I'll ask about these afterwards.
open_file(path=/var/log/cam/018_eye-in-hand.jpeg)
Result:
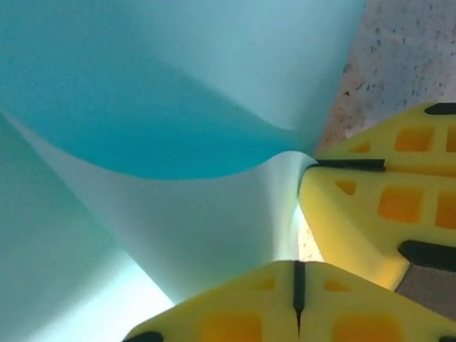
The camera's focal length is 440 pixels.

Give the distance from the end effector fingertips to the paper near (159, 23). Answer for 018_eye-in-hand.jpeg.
6.1 centimetres
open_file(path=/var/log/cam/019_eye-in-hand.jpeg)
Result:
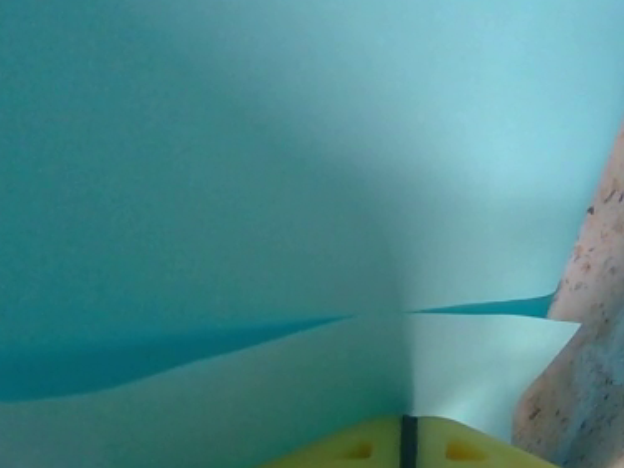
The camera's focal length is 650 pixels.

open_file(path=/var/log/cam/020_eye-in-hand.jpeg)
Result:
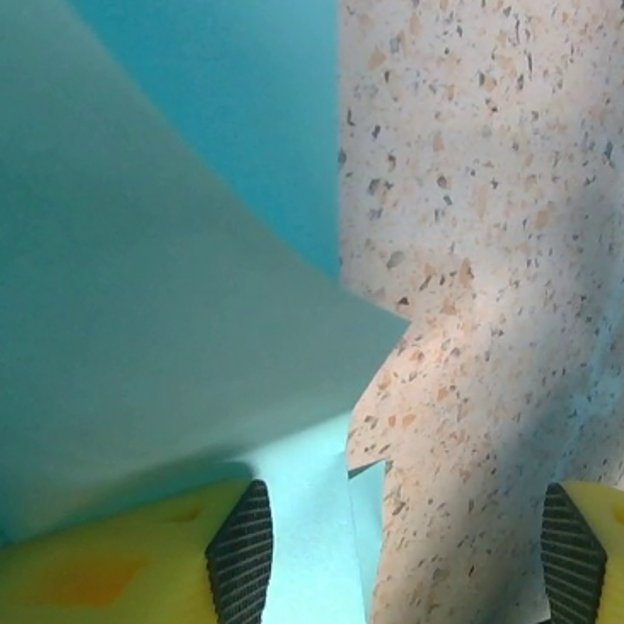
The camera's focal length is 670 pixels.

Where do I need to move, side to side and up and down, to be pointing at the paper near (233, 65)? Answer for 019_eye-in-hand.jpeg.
left by 1.5 centimetres, then up by 5.9 centimetres
